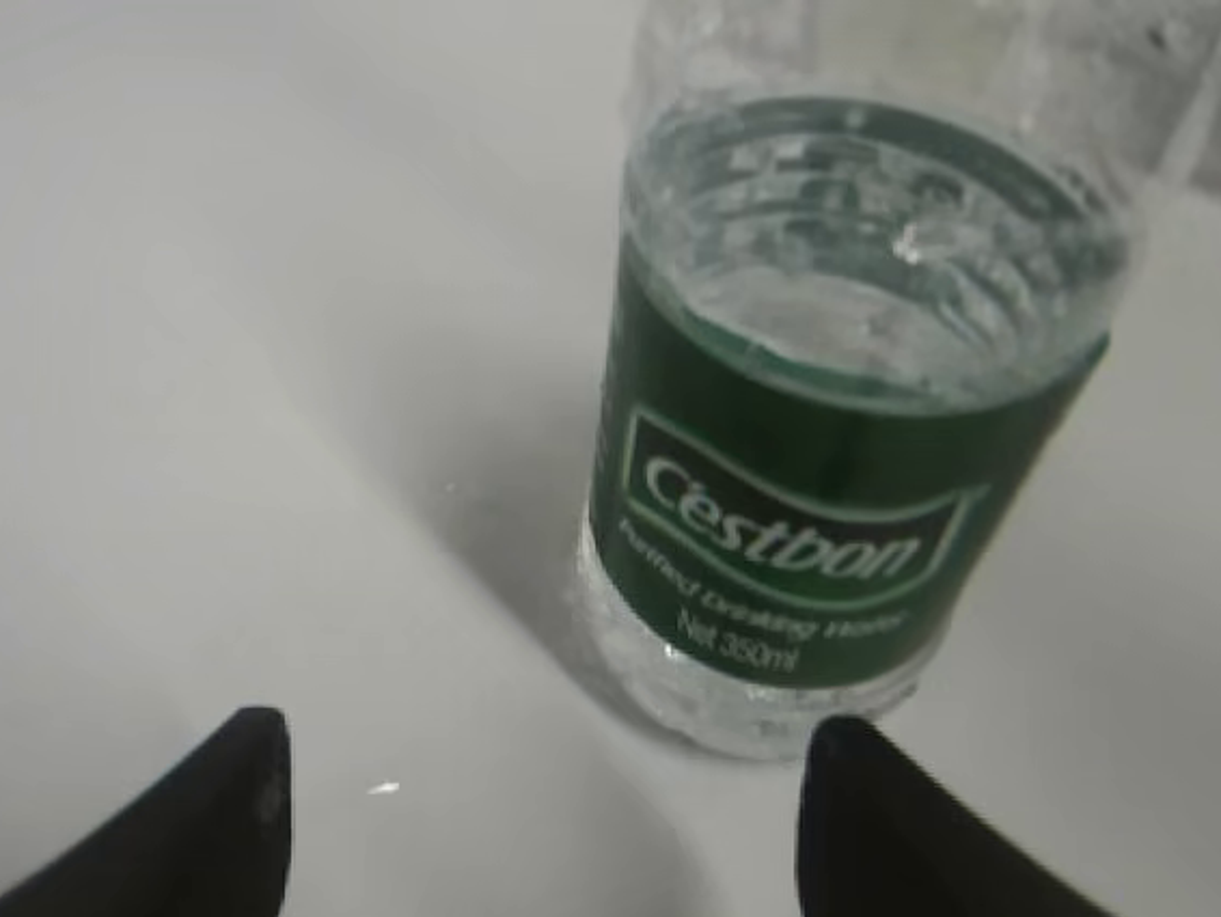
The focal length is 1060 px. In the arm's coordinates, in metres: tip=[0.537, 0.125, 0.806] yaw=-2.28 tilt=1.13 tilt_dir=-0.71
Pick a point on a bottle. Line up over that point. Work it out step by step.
Bottle: at (840, 430)
Spot straight below the gripper: (552, 913)
Gap right in the picture ≈ 0.029 m
Gap up in the picture ≈ 0.020 m
Picture right, in the arm's axes = (cos(yaw), sin(yaw)) = (cos(-2.28), sin(-2.28)) = (-0.651, -0.759)
Picture up, in the arm's axes = (-sin(yaw), cos(yaw)) = (0.759, -0.651)
Move = gap right × picture right + gap up × picture up = 0.029 × (-0.651, -0.759) + 0.020 × (0.759, -0.651) = (-0.004, -0.035) m
New position = tip + move = (0.537, 0.125) + (-0.004, -0.035) = (0.533, 0.090) m
Distance to move = √((-0.004)² + (-0.035)²) = 0.035 m
Already lined up (within 0.02 m)? 0.035 ≥ 0.02, so no
